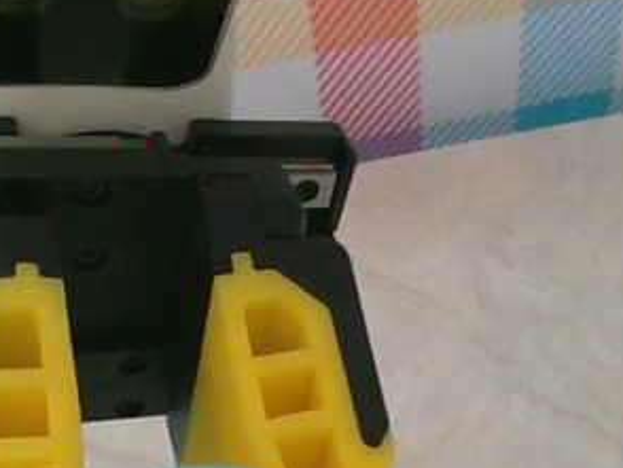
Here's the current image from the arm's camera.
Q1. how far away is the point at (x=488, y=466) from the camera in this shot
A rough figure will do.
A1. ~0.46 metres

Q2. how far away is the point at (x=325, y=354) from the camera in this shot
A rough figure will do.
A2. ~0.14 metres

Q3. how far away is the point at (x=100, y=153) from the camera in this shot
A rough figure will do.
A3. ~0.15 metres

